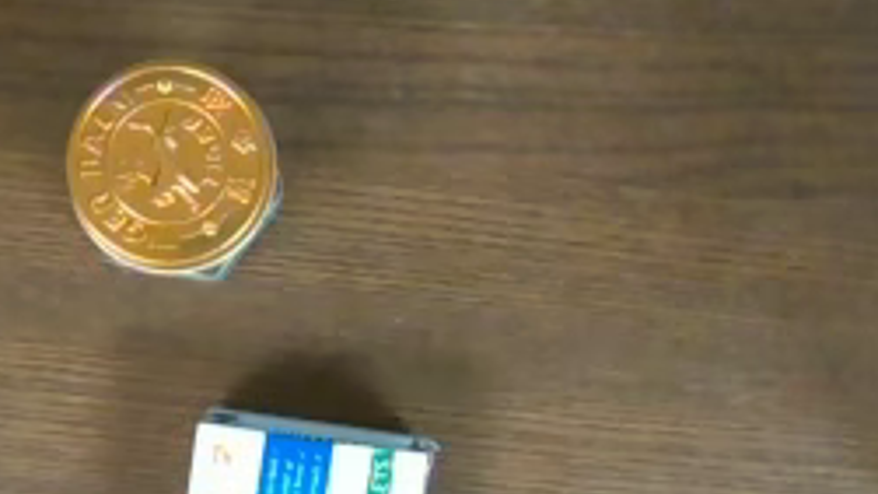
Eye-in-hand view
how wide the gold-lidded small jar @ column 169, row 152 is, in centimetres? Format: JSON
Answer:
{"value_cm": 4.0}
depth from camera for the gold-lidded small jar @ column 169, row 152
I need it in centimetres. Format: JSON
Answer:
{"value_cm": 21.3}
